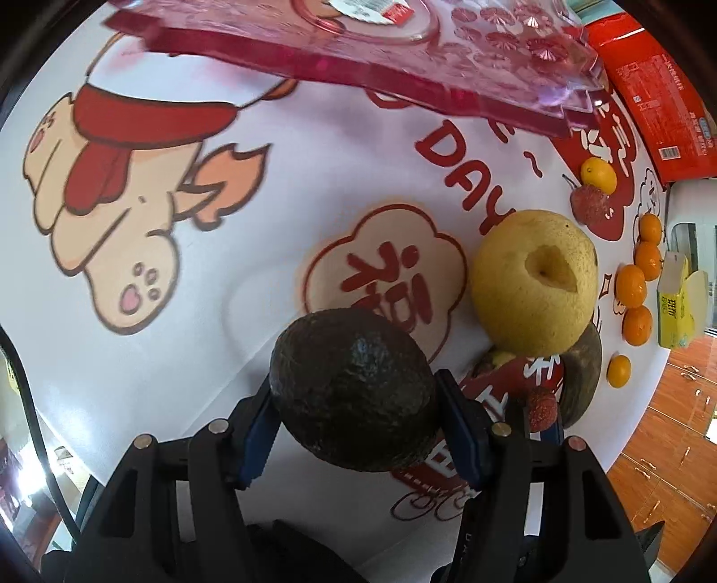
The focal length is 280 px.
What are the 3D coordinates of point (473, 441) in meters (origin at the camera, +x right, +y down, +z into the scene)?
(0.034, 0.040, 0.069)

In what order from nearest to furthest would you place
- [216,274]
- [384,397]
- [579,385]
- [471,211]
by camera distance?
[384,397] < [216,274] < [471,211] < [579,385]

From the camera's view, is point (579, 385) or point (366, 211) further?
point (579, 385)

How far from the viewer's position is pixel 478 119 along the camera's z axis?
11.7cm

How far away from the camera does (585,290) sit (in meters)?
0.08

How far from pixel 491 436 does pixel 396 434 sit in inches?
1.19

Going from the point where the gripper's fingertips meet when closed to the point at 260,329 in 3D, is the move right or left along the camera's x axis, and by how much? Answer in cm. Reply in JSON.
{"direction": "left", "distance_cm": 4.0}

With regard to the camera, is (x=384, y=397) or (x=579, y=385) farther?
(x=579, y=385)

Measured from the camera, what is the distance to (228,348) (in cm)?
10.6

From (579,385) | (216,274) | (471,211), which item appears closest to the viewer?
(216,274)

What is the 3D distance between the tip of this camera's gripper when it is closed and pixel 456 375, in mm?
53

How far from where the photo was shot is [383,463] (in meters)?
0.08

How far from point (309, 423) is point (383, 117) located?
5.13 inches

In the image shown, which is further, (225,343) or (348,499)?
(348,499)

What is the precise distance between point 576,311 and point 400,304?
0.248 ft

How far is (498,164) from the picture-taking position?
0.407 ft

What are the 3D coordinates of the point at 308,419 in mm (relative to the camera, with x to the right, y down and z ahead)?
(-15, 36, 80)

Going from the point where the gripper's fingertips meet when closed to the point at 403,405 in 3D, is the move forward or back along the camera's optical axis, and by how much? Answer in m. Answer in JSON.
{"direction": "back", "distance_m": 0.049}

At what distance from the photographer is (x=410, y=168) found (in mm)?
113

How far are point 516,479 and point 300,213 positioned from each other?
0.12 m

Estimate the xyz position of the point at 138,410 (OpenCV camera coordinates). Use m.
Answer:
(-0.110, 0.054, 0.098)

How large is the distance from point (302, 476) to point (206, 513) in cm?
9.4

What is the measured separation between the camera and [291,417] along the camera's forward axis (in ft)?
0.27

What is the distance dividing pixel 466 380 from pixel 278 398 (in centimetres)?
10.0

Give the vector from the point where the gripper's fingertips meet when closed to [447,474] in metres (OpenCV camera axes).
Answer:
(0.058, 0.075, 0.016)

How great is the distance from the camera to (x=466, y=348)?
0.13m

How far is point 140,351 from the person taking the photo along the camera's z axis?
3.79 inches
